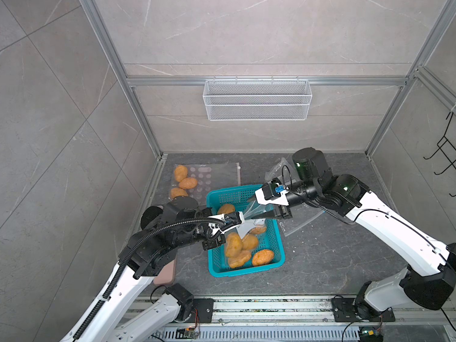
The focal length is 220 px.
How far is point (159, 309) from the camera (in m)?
0.590
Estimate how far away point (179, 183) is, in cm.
106.1
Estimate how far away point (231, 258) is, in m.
0.815
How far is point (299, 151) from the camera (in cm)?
53.6
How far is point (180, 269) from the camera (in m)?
0.843
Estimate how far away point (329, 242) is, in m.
0.915
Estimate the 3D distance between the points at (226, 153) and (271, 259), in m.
0.641
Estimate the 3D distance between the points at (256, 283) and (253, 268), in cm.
9.5
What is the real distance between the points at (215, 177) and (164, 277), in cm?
50.0
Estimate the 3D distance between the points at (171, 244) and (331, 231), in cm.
69.7
